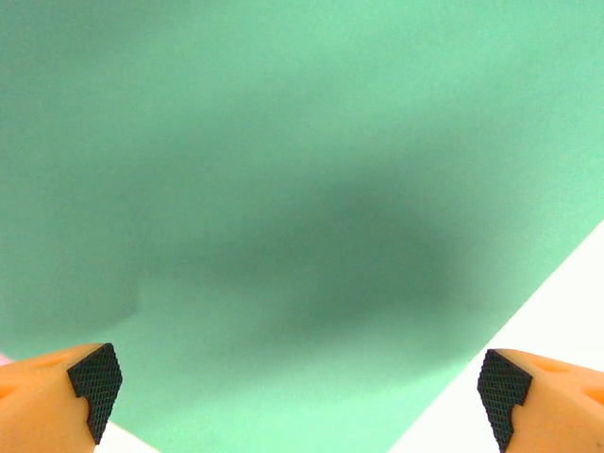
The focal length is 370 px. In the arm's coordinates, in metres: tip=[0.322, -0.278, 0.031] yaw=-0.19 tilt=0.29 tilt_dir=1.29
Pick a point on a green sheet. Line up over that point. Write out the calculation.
Green sheet: at (298, 202)
Spot straight below the gripper: (297, 330)
Offset right in the picture ≈ 0.000 m
Offset up in the picture ≈ 0.040 m
Picture right, in the arm's axes = (cos(yaw), sin(yaw)) = (cos(-0.19), sin(-0.19)) = (0.982, -0.189)
Picture up, in the arm's axes = (-sin(yaw), cos(yaw)) = (0.189, 0.982)
Move = offset right × picture right + offset up × picture up = 0.000 × (0.982, -0.189) + 0.040 × (0.189, 0.982) = (0.008, 0.039) m
Goal = tip + move = (0.322, -0.278) + (0.008, 0.039) = (0.330, -0.239) m
Length of the move = √(0.008² + 0.039²) = 0.040 m
Lined up already (within 0.02 m)? 0.040 ≥ 0.02, so no
